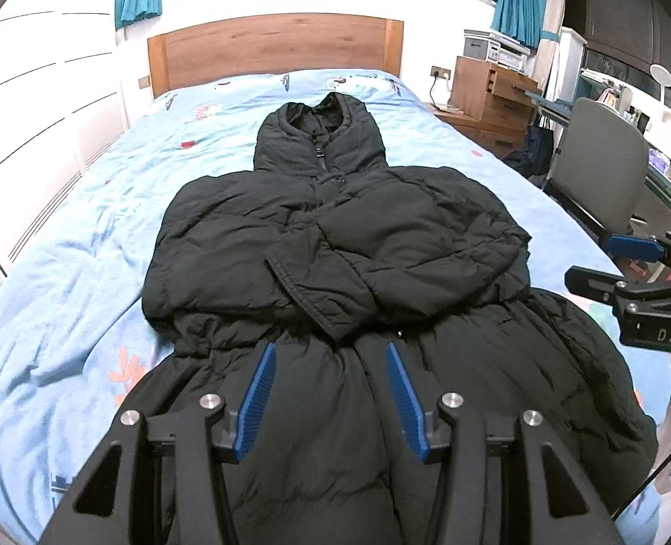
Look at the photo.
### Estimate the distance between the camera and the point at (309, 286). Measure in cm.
24.7

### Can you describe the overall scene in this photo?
A dark padded coat is spread out on a bed with light blue patterned bedding in a bedroom. Black gripper jaws with blue pads reach in from the bottom, and part of another black device shows at the right edge. A grey chair, a desk and wooden drawers stand along the right side of the room.

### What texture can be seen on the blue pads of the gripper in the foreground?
Fine ridges

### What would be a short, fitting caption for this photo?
Black puffer coat on a bed

